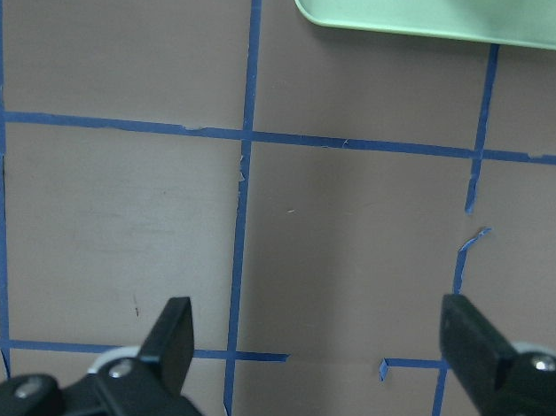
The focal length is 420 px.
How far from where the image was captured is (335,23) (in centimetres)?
39.2

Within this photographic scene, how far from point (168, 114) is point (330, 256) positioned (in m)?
0.219

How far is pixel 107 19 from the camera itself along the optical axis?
39.3cm

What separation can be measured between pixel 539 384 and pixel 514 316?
1.417 ft

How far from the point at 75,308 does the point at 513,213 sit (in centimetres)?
47.4

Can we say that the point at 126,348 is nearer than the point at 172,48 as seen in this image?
No

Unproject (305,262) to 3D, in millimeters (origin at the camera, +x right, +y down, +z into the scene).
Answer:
(29, 58, 440)

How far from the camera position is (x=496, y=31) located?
0.404 metres

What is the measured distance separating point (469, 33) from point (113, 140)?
0.365 m

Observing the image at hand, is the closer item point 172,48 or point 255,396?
point 172,48

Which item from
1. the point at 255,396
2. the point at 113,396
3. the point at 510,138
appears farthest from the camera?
the point at 255,396

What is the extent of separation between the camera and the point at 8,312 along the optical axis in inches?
17.07

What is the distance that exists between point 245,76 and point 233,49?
0.091ft

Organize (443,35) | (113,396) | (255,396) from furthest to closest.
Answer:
(255,396)
(443,35)
(113,396)

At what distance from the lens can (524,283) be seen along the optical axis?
1.488ft

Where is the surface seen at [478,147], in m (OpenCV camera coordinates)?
(0.208, -0.063, 0.426)

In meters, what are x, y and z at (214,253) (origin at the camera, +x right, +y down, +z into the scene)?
(-0.066, 0.047, 0.432)

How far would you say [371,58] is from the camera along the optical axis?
40.7 centimetres

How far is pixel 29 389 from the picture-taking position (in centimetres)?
9.2

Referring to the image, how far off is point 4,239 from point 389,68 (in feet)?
1.383

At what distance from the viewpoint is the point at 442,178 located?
43.0 centimetres

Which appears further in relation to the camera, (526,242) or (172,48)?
(526,242)

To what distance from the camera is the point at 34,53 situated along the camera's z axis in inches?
15.58
